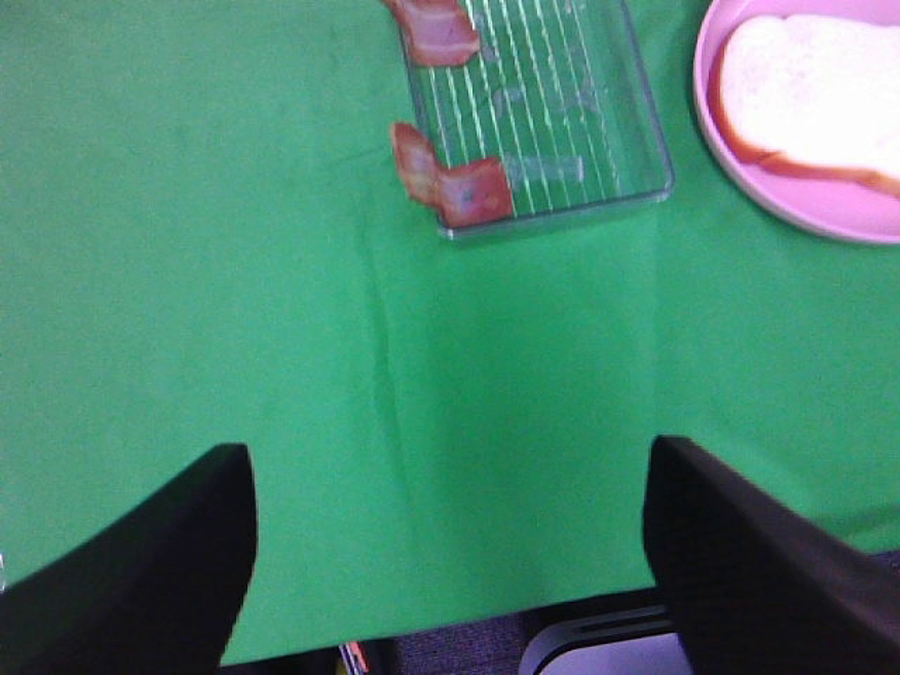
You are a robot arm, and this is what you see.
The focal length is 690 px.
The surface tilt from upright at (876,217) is 59 degrees.
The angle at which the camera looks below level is 80 degrees.
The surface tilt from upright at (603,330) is 90 degrees.
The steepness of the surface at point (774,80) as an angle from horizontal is 2 degrees.
